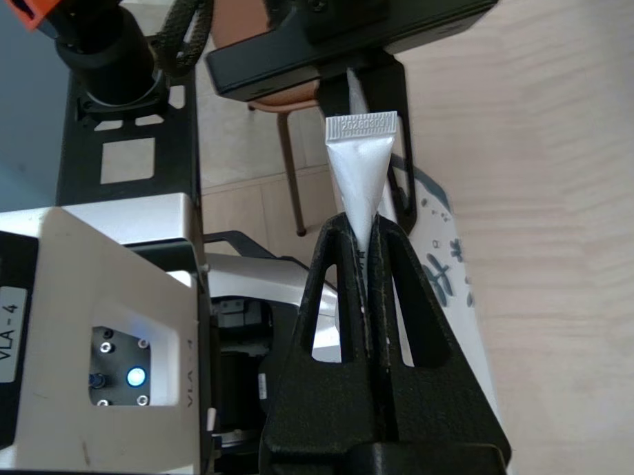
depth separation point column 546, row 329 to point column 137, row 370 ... 19.4cm
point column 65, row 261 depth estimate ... 22.7cm
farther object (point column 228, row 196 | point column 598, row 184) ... point column 228, row 196
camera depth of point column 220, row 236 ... 90.3cm
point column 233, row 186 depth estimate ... 122.6cm
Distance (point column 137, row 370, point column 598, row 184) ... 41.7cm
